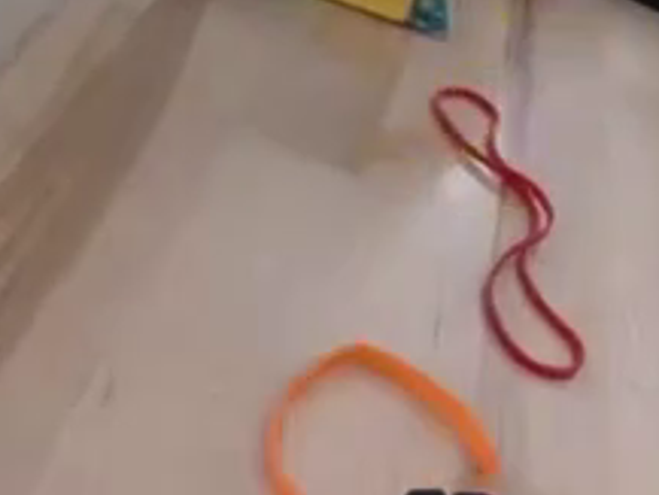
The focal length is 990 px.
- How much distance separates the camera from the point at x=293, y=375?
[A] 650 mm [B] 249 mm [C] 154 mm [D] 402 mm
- [B] 249 mm
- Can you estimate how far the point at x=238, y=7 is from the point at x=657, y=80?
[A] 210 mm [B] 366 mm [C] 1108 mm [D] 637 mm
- [A] 210 mm
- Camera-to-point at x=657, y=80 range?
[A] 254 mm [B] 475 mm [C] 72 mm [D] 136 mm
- [B] 475 mm
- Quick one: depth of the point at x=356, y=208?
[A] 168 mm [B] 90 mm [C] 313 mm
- [C] 313 mm
